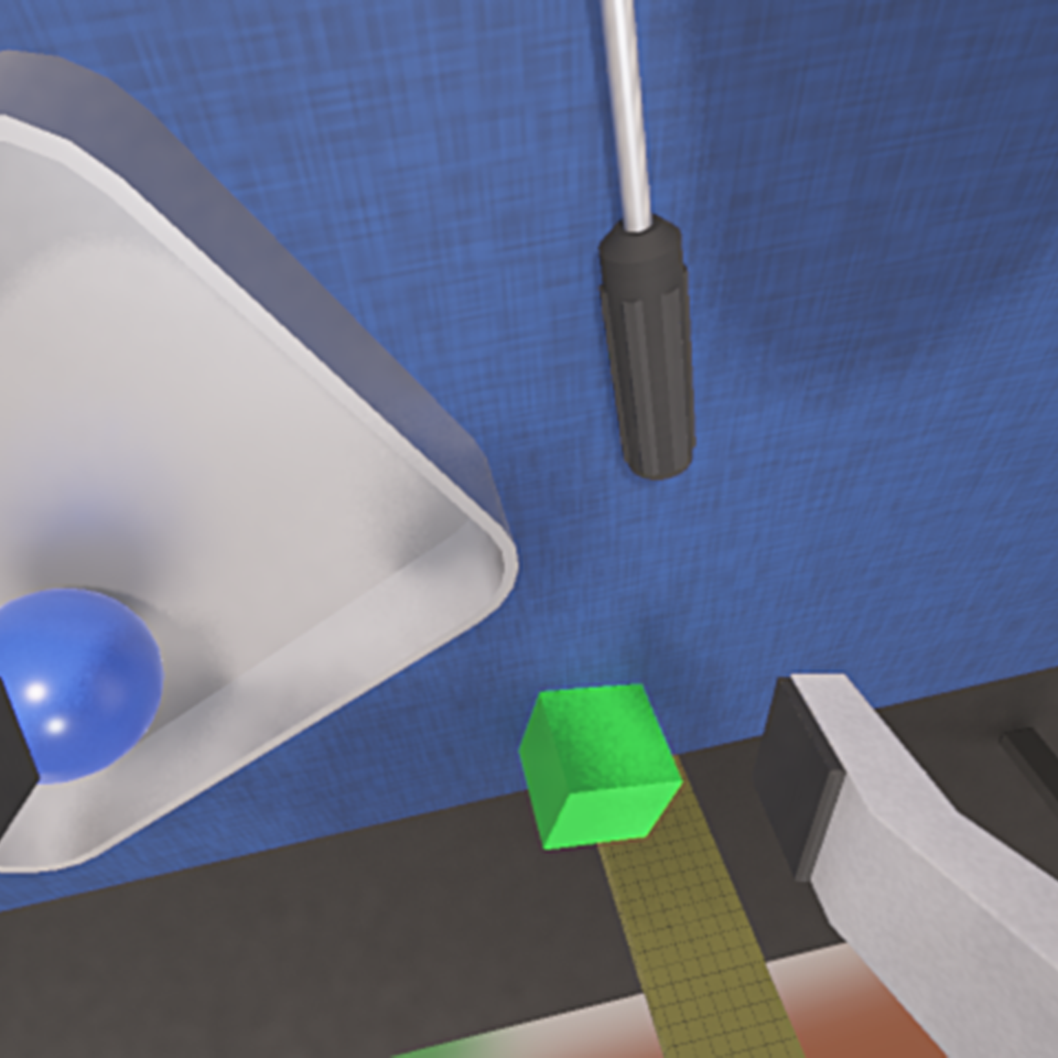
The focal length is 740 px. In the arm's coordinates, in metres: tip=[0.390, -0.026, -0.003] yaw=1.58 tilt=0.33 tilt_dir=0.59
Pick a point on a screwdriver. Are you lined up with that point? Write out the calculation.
Screwdriver: pixel (644, 285)
Where the gripper would land: (355, 423)
Offset right in the image ≈ 0.051 m
Offset up in the image ≈ 0.031 m
Image right, in the arm's axes = (cos(yaw), sin(yaw)) = (cos(1.58), sin(1.58)) = (-0.009, 1.000)
Image up, in the arm's axes = (-sin(yaw), cos(yaw)) = (-1.000, -0.009)
Move = offset right * image right + offset up * image up = 0.051 * (-0.009, 1.000) + 0.031 * (-1.000, -0.009) = (-0.031, 0.051) m
New position = tip + move = (0.390, -0.026) + (-0.031, 0.051) = (0.359, 0.025) m
Length of the move = sqrt((-0.031)^2 + 0.051^2) = 0.060 m
Lined up (within 0.02 m)? 0.060 >= 0.02, so no
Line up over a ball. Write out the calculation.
Ball: pixel (69, 675)
Where the gripper would land: (355, 423)
Offset right in the image ≈ -0.059 m
Offset up in the image ≈ -0.028 m
Image right, in the arm's axes = (cos(yaw), sin(yaw)) = (cos(1.58), sin(1.58)) = (-0.009, 1.000)
Image up, in the arm's axes = (-sin(yaw), cos(yaw)) = (-1.000, -0.009)
Move = offset right * image right + offset up * image up = -0.059 * (-0.009, 1.000) + (-0.028) * (-1.000, -0.009) = (0.029, -0.059) m
New position = tip + move = (0.390, -0.026) + (0.029, -0.059) = (0.419, -0.085) m
Length of the move = sqrt(0.029^2 + (-0.059)^2) = 0.066 m
Lined up to begin with (within 0.02 m)? 0.066 >= 0.02, so no
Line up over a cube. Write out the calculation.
Cube: pixel (596, 765)
Where the gripper would land: (355, 423)
Offset right in the image ≈ 0.056 m
Offset up in the image ≈ -0.114 m
Image right, in the arm's axes = (cos(yaw), sin(yaw)) = (cos(1.58), sin(1.58)) = (-0.009, 1.000)
Image up, in the arm's axes = (-sin(yaw), cos(yaw)) = (-1.000, -0.009)
Move = offset right * image right + offset up * image up = 0.056 * (-0.009, 1.000) + (-0.114) * (-1.000, -0.009) = (0.113, 0.057) m
New position = tip + move = (0.390, -0.026) + (0.113, 0.057) = (0.503, 0.031) m
Length of the move = sqrt(0.113^2 + 0.057^2) = 0.127 m
Lined up to begin with (within 0.02 m)? 0.127 >= 0.02, so no
